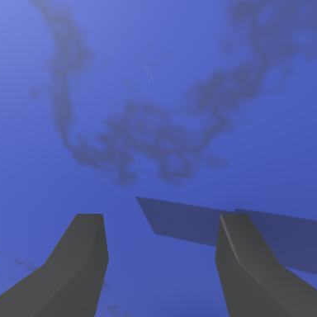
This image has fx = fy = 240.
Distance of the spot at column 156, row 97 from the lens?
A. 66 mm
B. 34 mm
A. 66 mm
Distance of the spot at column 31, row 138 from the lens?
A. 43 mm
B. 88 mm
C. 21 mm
B. 88 mm
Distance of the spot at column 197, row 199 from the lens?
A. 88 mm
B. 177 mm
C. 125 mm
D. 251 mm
A. 88 mm
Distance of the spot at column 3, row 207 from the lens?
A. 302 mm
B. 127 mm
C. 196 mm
B. 127 mm
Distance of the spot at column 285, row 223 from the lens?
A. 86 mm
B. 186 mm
A. 86 mm
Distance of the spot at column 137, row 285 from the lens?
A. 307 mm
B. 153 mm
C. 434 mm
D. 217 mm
B. 153 mm
